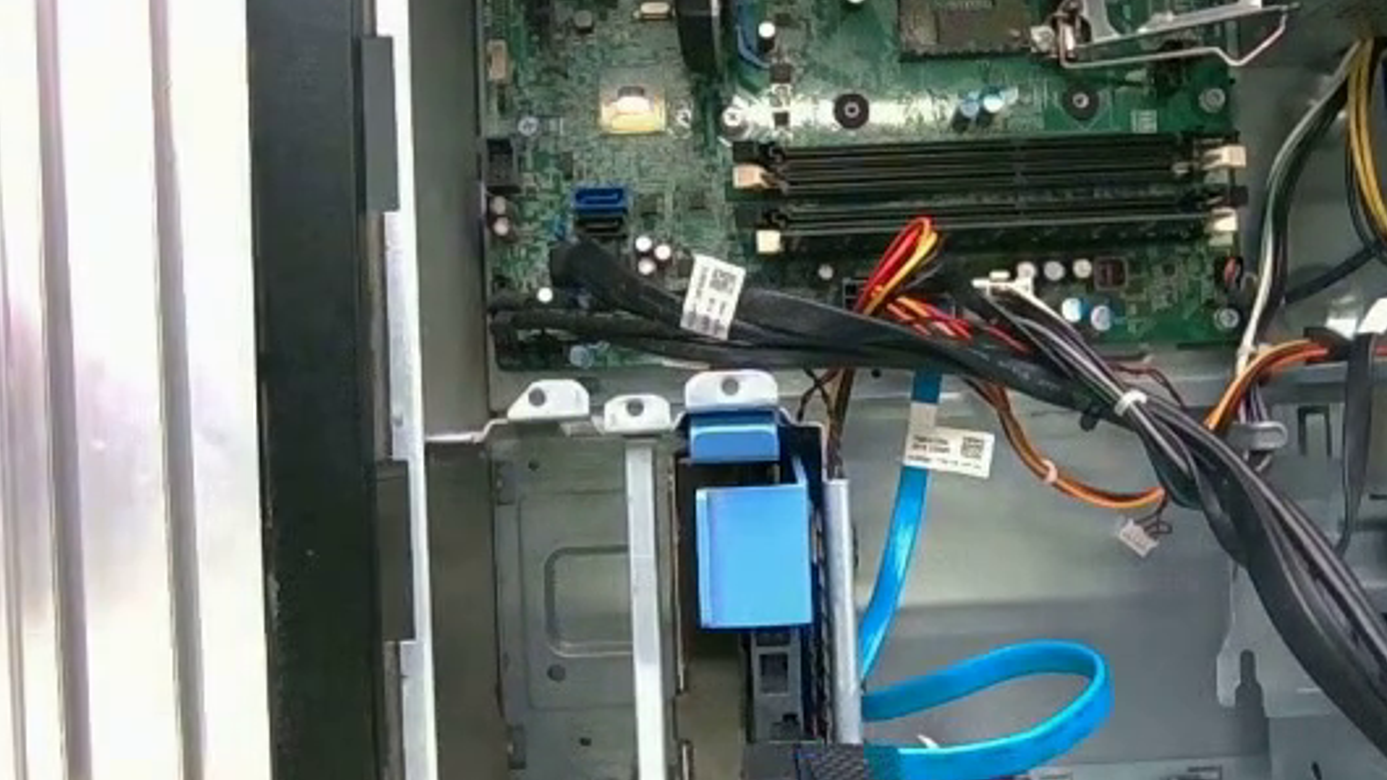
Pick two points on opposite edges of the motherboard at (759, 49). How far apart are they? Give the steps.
Actual size ≈ 23.1 cm
Edges: (485, 49), (1218, 49)
Size in pixels = 1218 - 485 = 733 px
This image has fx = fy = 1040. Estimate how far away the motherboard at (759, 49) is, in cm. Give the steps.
Depth = focal length * actual size / size in pixels = 1040 * 23.1 / 733 = 32.8 cm
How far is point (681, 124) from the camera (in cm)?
33.7
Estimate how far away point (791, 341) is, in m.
0.27
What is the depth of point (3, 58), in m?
0.36
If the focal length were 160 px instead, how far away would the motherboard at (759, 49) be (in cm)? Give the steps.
Depth = focal length * actual size / size in pixels = 160 * 23.1 / 733 = 5.0 cm
